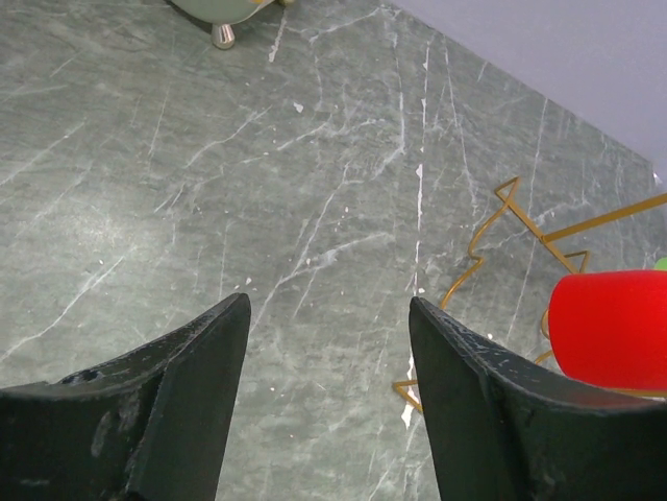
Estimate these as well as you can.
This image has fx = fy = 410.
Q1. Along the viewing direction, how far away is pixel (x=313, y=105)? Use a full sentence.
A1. From where the picture was taken, pixel (x=313, y=105) is about 49.2 centimeters away.

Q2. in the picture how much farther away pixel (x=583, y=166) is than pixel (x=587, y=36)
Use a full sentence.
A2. Behind pixel (x=587, y=36), at a greater camera distance, sits pixel (x=583, y=166), by 10.2 centimeters.

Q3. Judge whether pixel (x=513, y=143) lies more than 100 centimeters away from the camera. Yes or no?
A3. No

